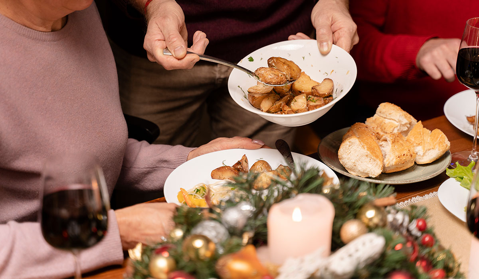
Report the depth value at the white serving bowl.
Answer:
1.216 meters
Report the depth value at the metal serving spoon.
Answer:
1.118 meters
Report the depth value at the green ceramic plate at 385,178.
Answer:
1.094 meters
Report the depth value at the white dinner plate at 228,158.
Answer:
1.143 meters
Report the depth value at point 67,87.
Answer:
1.117 meters
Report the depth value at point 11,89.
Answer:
1.028 meters
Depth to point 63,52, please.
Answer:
1.131 meters
